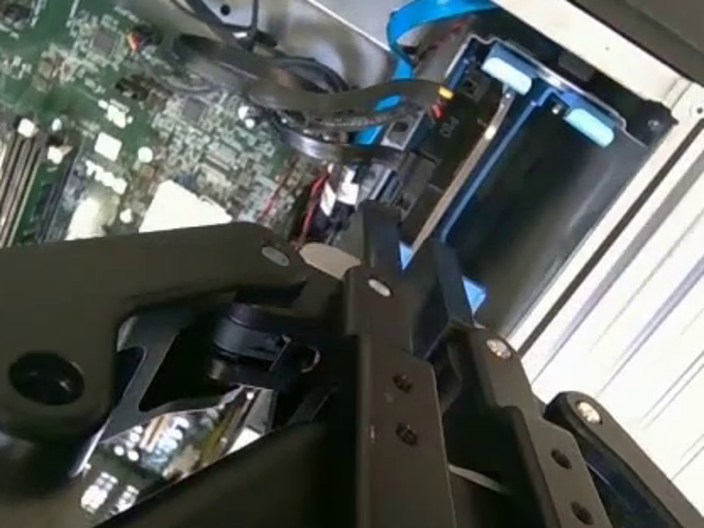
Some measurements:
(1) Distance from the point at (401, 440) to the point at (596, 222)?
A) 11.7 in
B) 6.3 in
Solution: B
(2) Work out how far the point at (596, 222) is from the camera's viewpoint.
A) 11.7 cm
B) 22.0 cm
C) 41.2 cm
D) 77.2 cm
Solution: B
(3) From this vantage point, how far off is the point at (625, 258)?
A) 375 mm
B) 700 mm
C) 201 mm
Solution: A
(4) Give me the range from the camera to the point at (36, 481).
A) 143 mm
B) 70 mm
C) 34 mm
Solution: B
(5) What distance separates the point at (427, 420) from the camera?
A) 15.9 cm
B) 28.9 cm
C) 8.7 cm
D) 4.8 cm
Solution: C
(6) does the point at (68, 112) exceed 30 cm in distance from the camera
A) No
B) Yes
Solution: B
